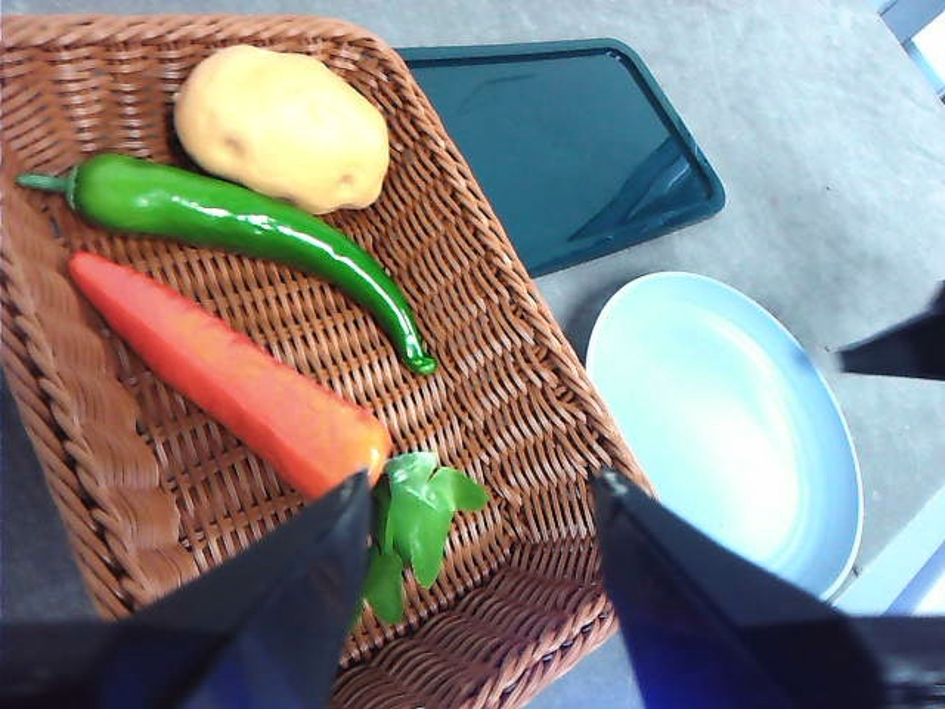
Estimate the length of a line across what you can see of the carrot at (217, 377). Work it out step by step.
Physical span ~ 3.0 cm
Edges: (201, 405), (244, 335)
Apparent span = sqrt((244 - 201)**2 + (405 - 335)**2) = 82 px
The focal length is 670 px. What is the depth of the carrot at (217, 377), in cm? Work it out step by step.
Depth = focal length * physical span / apparent span = 670 * 3.0 / 82 = 24.5 cm
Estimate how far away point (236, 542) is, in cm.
25.4
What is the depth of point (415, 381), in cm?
31.4
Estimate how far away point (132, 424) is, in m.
0.245
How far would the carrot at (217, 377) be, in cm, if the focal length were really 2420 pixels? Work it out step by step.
Depth = focal length * physical span / apparent span = 2420 * 3.0 / 82 = 88.5 cm
